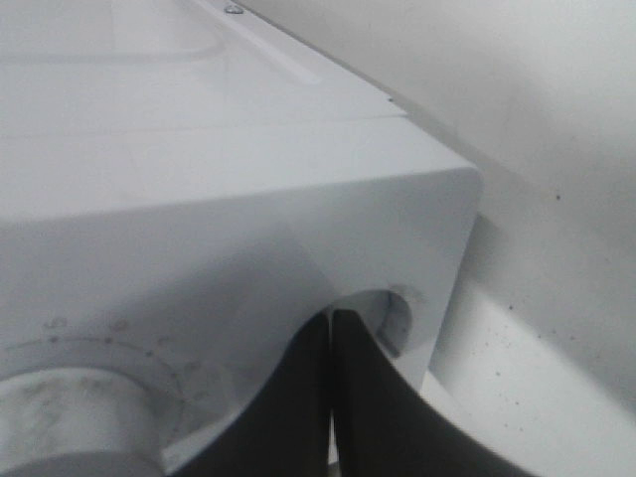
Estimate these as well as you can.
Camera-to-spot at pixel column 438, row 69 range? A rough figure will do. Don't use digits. One hundred forty-five millimetres
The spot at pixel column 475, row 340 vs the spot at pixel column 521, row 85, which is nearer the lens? The spot at pixel column 521, row 85
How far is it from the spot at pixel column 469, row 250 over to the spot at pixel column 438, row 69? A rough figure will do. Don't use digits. Fifty-three millimetres
